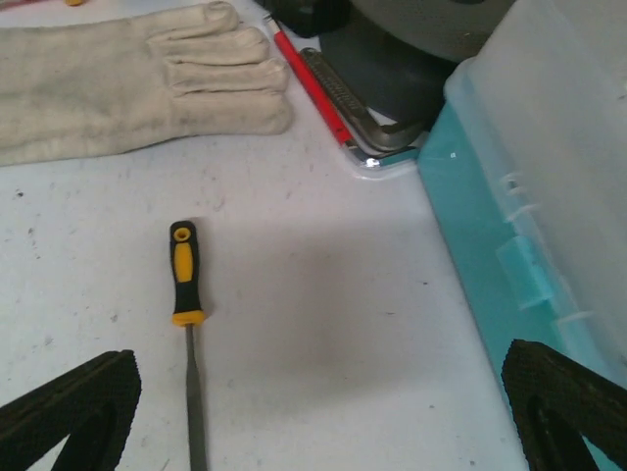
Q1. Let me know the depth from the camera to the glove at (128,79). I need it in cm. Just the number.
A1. 25.1

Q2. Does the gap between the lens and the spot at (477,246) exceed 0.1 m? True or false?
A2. true

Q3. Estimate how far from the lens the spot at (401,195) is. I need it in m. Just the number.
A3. 0.272

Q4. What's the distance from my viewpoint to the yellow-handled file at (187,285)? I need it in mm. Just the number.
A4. 204

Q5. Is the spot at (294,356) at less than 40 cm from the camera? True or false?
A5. true

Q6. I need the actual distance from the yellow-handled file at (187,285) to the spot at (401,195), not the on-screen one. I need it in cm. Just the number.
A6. 15.7

